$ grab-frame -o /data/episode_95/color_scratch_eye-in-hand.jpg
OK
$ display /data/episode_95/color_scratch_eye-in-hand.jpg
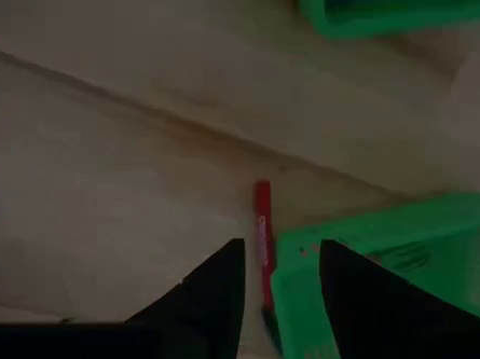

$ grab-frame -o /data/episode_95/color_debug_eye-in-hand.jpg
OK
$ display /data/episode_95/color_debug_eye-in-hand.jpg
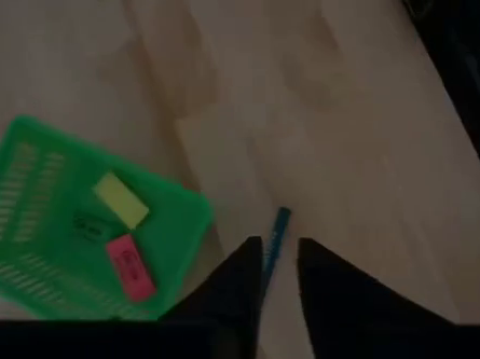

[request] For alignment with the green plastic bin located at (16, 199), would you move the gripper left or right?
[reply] left
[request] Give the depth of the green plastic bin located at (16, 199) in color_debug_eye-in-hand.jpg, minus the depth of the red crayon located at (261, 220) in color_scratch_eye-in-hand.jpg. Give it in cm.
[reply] 4.9 cm
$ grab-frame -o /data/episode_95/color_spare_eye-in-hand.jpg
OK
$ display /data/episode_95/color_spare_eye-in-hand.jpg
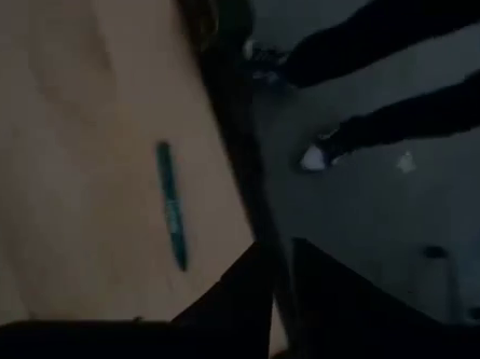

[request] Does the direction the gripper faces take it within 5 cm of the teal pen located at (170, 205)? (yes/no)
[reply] no
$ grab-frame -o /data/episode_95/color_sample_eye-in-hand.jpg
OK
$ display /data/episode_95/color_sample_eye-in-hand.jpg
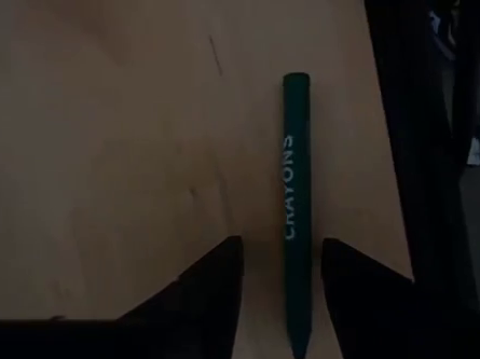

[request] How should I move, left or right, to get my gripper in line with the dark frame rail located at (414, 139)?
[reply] right
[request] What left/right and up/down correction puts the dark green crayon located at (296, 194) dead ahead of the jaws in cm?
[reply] 0.3 cm right; 1.9 cm up
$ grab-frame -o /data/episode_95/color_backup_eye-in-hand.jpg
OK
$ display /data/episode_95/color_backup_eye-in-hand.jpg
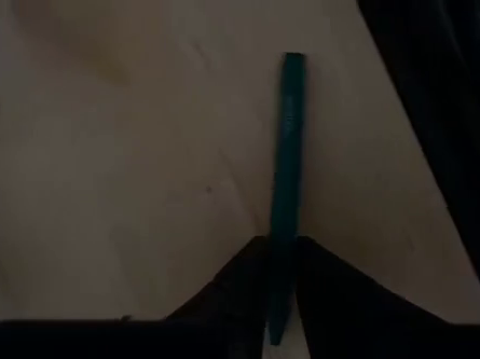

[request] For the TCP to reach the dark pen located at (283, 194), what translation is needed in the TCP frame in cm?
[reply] 0.2 cm left; 2.2 cm up; 0.3 cm back
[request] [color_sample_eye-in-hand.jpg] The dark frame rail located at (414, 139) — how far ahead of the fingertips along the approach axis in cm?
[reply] 1.9 cm
